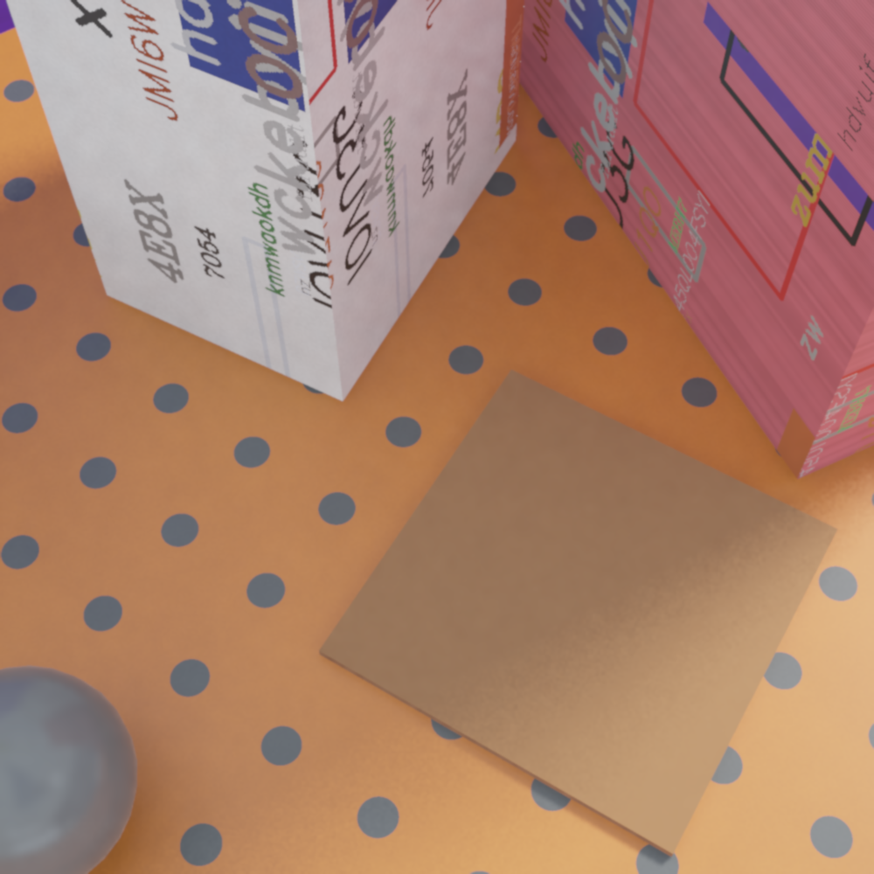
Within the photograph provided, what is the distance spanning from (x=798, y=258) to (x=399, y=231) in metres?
0.090

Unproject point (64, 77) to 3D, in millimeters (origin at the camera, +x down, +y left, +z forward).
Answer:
(-72, 75, 282)

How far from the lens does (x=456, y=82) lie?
316mm

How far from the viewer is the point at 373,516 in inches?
12.59

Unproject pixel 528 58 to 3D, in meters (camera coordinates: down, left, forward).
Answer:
(-0.101, -0.024, 0.376)

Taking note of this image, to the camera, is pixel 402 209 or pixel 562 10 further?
pixel 562 10

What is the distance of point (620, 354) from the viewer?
34.2 centimetres

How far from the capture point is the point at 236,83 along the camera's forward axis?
0.838ft

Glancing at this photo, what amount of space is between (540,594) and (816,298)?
86mm

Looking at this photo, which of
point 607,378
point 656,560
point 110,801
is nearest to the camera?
point 110,801

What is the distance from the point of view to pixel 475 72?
12.78 inches

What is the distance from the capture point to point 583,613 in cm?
30.5

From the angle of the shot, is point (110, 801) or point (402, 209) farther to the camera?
point (402, 209)

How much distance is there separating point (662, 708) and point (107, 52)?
0.172m

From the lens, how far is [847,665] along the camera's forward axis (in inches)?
11.85

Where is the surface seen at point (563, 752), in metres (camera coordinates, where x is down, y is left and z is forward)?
(0.065, -0.026, 0.289)

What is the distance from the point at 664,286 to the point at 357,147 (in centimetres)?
10.4

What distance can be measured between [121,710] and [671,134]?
0.174m

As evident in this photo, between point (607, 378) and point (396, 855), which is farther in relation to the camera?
point (607, 378)

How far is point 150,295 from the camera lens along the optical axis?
1.115ft

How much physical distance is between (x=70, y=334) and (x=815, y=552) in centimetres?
18.5

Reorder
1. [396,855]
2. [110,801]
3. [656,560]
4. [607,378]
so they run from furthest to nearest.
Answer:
[607,378], [656,560], [396,855], [110,801]

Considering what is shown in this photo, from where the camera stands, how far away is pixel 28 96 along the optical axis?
38.7cm
